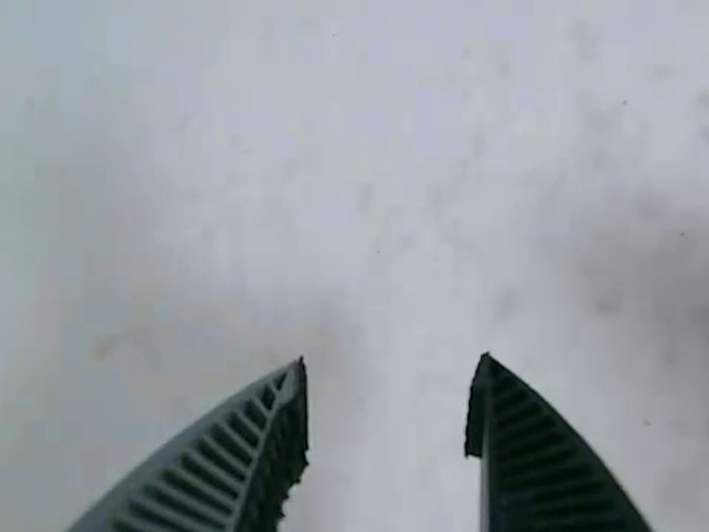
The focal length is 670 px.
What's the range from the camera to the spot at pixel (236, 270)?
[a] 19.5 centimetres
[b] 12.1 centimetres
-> [a]
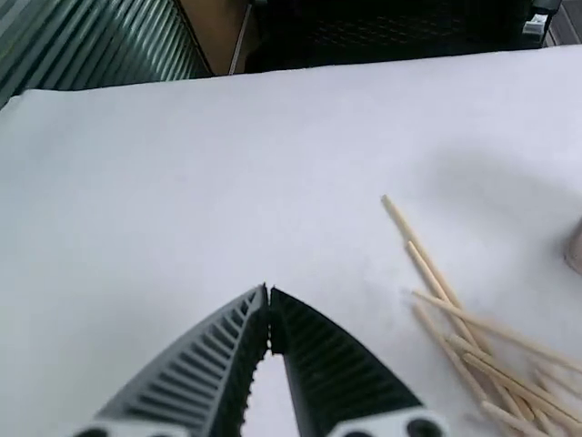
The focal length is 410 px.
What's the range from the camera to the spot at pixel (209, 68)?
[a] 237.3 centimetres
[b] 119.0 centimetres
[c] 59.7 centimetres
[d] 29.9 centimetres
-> [b]
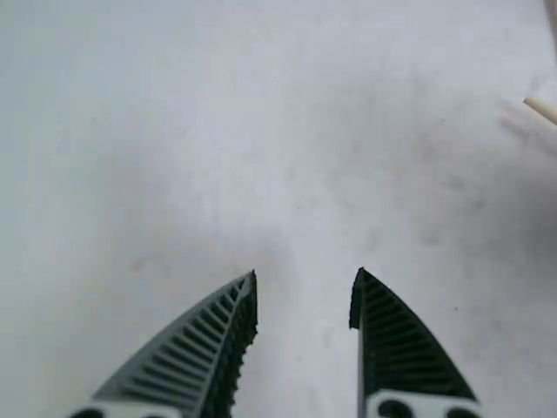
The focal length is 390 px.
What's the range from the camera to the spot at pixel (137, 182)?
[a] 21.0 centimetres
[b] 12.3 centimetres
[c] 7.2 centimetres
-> [a]
